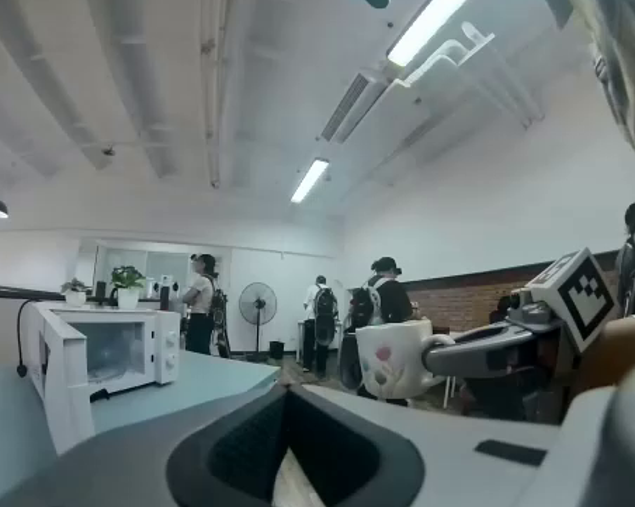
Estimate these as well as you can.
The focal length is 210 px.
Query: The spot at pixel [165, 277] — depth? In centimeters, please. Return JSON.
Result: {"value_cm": 352}
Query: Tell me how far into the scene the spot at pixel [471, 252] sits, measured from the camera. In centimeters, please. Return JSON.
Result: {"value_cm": 245}
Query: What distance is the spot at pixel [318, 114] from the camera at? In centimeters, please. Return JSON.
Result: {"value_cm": 266}
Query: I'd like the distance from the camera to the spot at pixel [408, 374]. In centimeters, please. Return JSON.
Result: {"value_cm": 21}
